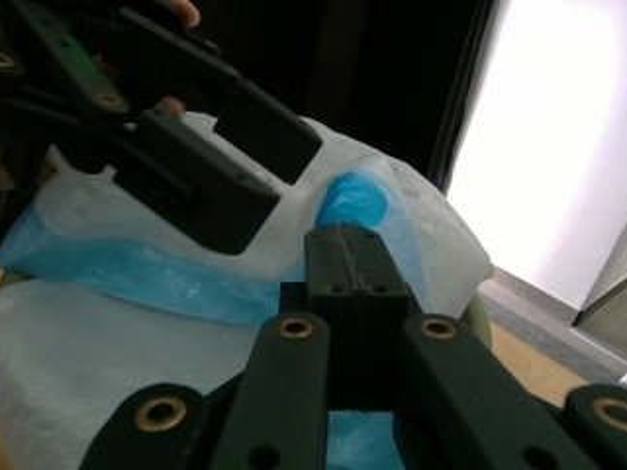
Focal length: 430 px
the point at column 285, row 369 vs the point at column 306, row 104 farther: point at column 306, row 104
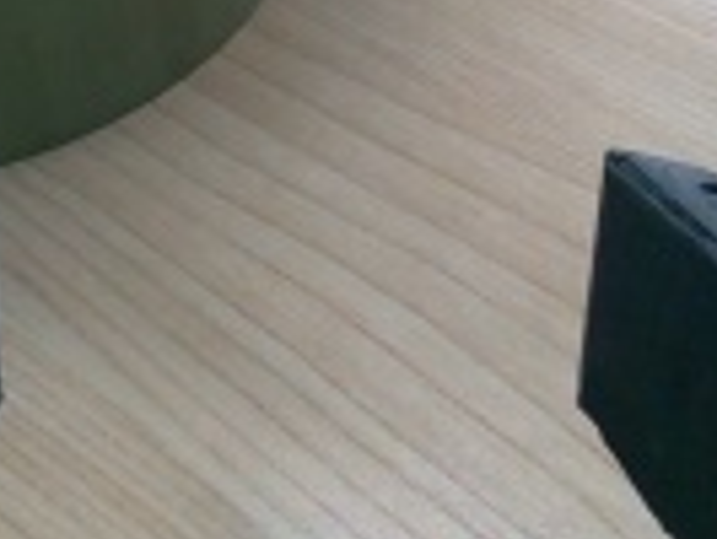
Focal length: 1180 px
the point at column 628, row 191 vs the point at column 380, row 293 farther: point at column 380, row 293
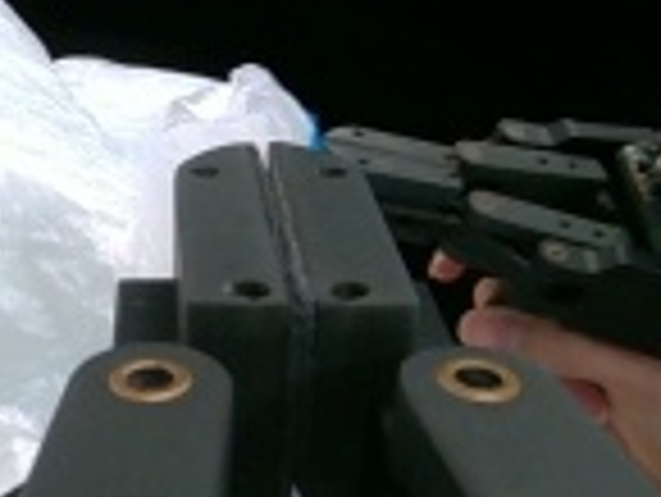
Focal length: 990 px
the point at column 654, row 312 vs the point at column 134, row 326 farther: point at column 654, row 312
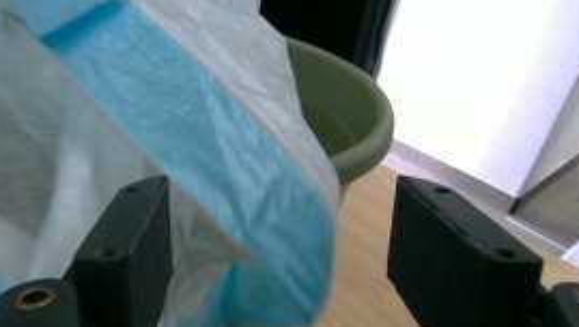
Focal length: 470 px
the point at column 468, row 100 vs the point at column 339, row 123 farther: point at column 468, row 100
